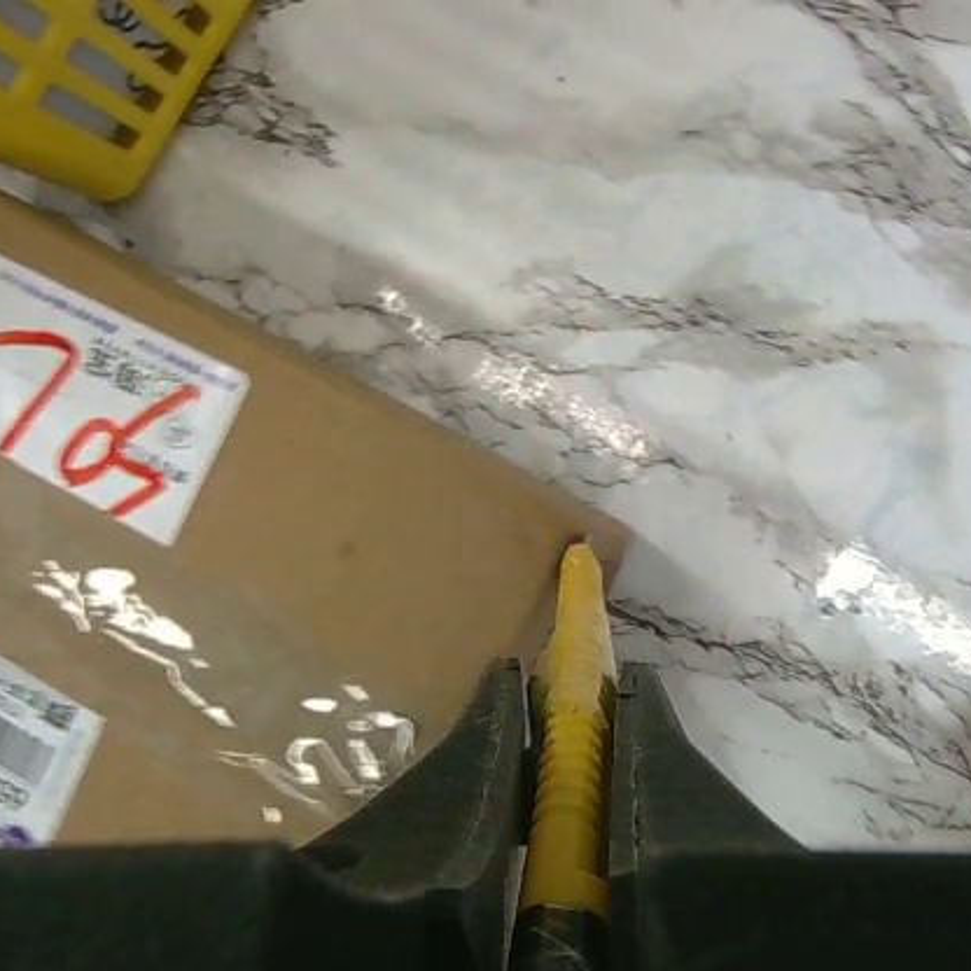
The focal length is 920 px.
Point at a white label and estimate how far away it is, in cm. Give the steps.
Position in the image: (110, 409)
Endpoints: (37, 475), (117, 314)
Apparent size = √((117 - 37)² + (475 - 314)²) = 180 px
Actual size ≈ 4.1 cm
Depth = focal length · actual size / apparent size = 920 · 4.1 / 180 = 21.0 cm
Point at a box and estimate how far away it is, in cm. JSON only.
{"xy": [194, 584], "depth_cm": 20.7}
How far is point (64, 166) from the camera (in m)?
0.269
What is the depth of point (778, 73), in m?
0.277
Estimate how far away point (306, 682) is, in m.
0.207
